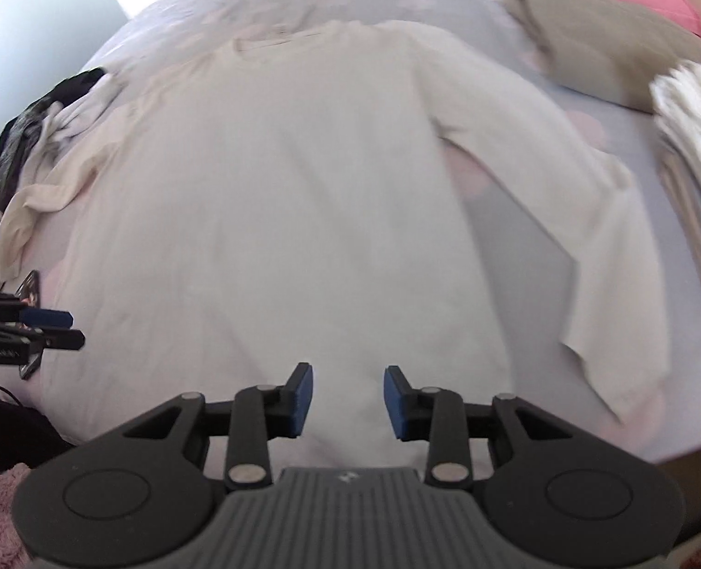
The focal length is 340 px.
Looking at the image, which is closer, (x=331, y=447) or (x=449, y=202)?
(x=331, y=447)

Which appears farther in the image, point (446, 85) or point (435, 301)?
point (446, 85)

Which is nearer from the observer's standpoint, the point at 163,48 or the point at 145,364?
the point at 145,364

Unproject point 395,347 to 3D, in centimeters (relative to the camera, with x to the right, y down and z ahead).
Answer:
(3.2, 4.4, 24.2)

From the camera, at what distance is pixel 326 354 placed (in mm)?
249

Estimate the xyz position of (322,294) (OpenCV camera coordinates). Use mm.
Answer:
(-22, 7, 268)

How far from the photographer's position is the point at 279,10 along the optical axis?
56.1 centimetres

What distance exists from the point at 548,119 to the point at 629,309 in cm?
22.9

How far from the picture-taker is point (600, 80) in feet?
0.97

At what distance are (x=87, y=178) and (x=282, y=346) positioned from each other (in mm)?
437

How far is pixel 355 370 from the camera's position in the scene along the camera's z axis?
0.24 metres

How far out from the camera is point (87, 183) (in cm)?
41.5

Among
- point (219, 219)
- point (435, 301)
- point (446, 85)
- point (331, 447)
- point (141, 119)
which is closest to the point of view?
point (331, 447)

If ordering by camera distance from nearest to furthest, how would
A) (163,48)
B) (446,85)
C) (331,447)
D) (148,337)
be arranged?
(331,447)
(148,337)
(446,85)
(163,48)

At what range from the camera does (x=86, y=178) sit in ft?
1.29

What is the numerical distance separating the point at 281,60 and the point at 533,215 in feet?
1.39

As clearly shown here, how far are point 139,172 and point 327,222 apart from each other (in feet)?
0.95

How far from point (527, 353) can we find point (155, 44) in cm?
105.7

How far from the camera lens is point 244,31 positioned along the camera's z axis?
0.53 m

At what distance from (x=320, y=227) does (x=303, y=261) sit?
0.03 meters

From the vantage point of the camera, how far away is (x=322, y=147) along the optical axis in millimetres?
335

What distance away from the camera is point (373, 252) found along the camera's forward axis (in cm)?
27.6

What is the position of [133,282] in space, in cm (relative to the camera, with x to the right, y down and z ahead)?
(-22.7, -0.3, 31.1)
